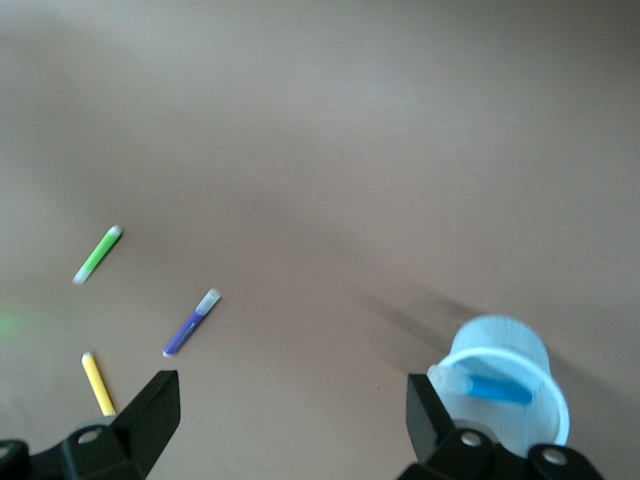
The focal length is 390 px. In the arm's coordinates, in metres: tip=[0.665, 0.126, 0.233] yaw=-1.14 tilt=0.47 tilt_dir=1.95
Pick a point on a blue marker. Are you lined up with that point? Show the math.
Blue marker: pixel (445, 379)
Where the gripper would land: (419, 283)
Gap right in the picture ≈ 0.035 m
Gap up in the picture ≈ -0.062 m
Picture right, in the arm's axes = (cos(yaw), sin(yaw)) = (cos(-1.14), sin(-1.14)) = (0.418, -0.909)
Picture up, in the arm's axes = (-sin(yaw), cos(yaw)) = (0.909, 0.418)
Move = gap right × picture right + gap up × picture up = 0.035 × (0.418, -0.909) + (-0.062) × (0.909, 0.418) = (-0.042, -0.058) m
Goal = tip + move = (0.665, 0.126) + (-0.042, -0.058) = (0.623, 0.068) m
Length of the move = √((-0.042)² + (-0.058)²) = 0.072 m
Lined up (within 0.02 m)? 0.072 ≥ 0.02, so no
